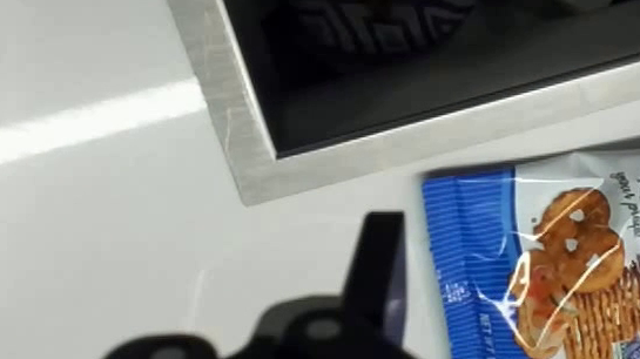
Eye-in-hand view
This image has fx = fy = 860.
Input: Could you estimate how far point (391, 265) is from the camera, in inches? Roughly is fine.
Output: About 5 inches from the camera.
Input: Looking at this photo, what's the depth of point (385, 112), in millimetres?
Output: Approximately 352 millimetres.
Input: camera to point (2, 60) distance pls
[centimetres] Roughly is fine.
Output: Close to 33 centimetres.
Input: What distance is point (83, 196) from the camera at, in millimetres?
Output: Approximately 354 millimetres.
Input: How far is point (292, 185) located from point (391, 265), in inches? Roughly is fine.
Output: It comes to 8 inches.
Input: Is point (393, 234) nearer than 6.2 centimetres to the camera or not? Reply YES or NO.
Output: NO
